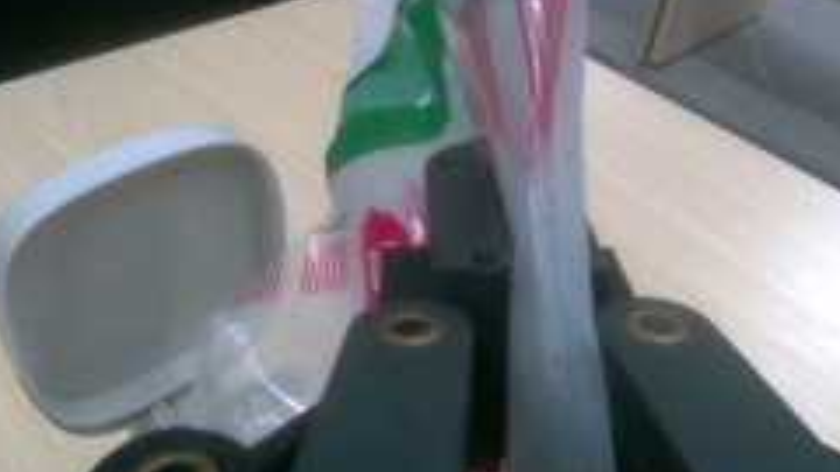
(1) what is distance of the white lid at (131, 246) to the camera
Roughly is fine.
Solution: 18 cm
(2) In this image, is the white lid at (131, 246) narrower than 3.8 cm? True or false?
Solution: false
